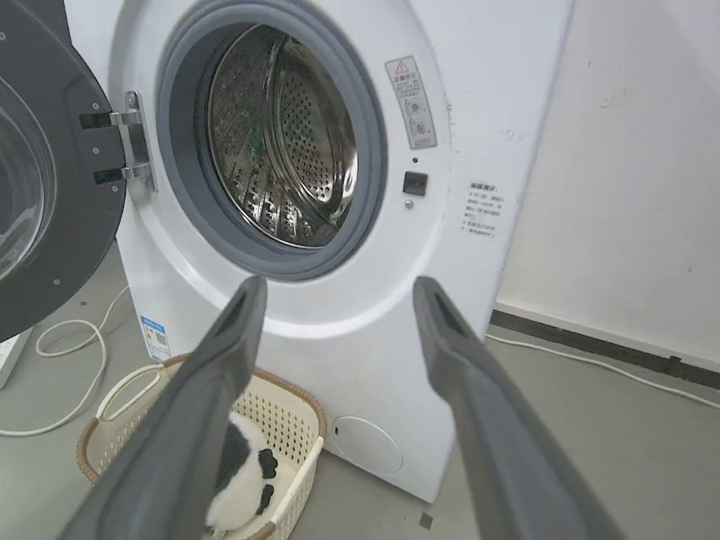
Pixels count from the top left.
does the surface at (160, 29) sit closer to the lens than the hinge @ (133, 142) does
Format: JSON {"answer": true}
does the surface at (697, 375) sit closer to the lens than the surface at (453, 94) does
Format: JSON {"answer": false}
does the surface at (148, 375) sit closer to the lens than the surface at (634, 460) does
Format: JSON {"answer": true}
